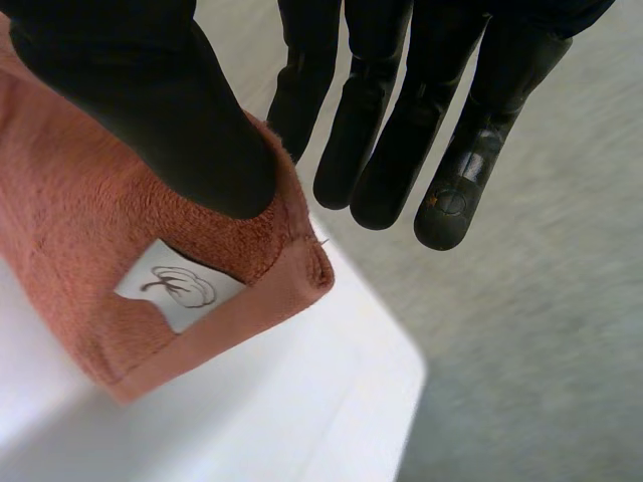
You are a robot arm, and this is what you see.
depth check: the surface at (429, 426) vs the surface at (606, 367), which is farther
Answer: surface at (429, 426)
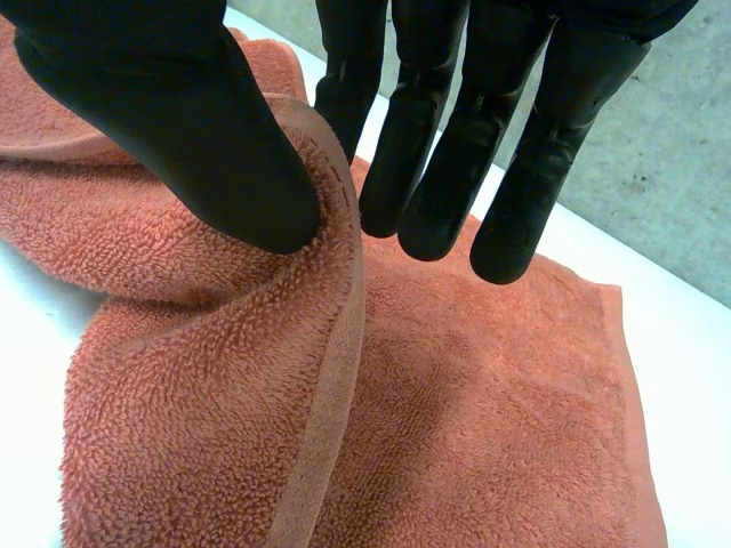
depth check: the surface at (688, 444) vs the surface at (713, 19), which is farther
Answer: surface at (713, 19)
